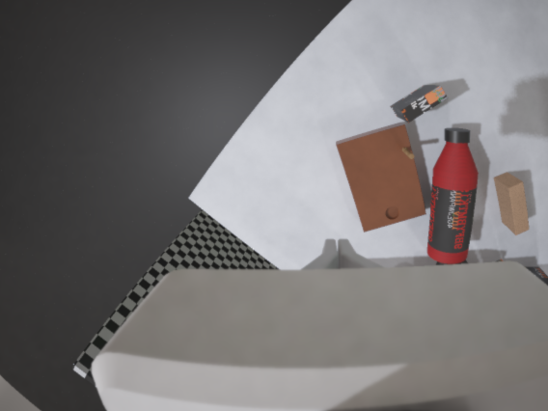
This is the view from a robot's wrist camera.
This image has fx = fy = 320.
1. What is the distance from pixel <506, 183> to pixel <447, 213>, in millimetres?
92
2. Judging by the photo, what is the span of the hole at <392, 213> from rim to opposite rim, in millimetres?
17
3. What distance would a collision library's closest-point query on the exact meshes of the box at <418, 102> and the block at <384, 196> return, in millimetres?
7
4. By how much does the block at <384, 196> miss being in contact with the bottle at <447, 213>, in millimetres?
5
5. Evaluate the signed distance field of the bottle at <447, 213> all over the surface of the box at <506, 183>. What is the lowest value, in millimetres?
40
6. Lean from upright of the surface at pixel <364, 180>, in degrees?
90
